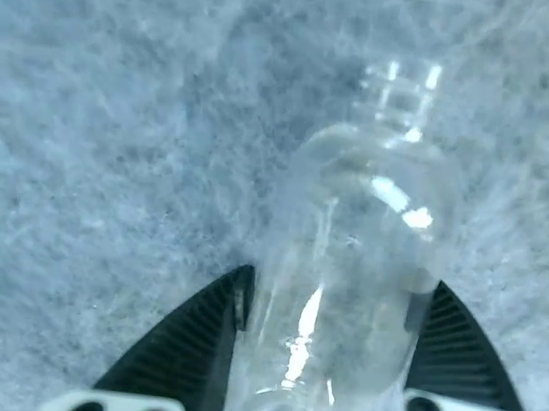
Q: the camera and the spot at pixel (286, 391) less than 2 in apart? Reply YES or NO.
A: NO
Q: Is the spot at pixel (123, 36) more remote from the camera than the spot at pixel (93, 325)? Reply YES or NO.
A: NO
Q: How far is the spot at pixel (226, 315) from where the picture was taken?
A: The spot at pixel (226, 315) sits about 4.0 in away.
